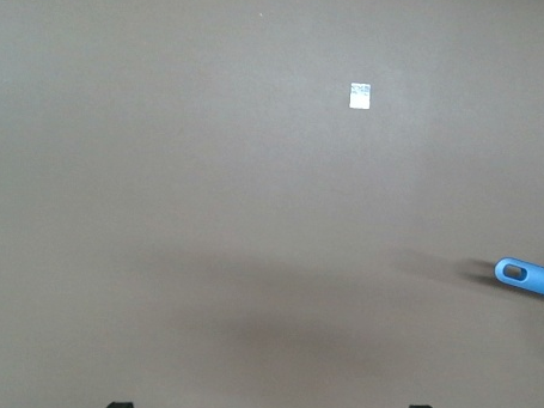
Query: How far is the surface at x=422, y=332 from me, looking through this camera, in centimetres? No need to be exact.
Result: Roughly 61 centimetres from the viewpoint.
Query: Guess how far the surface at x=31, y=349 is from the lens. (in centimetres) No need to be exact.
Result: About 68 centimetres.
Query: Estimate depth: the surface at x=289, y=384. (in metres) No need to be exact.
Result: It's roughly 0.64 metres from the lens.
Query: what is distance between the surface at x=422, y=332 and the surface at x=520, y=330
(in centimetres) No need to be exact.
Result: It comes to 13 centimetres.
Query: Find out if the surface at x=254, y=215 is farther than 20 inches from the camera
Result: Yes.
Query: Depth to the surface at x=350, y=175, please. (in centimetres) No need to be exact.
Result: Somewhere near 61 centimetres.
